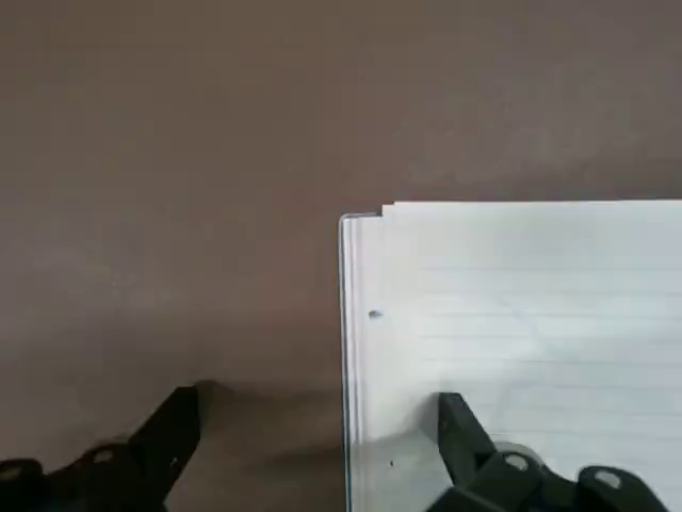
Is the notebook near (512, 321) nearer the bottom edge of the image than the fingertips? no
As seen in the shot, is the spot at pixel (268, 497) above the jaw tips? no
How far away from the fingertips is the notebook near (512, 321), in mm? 74
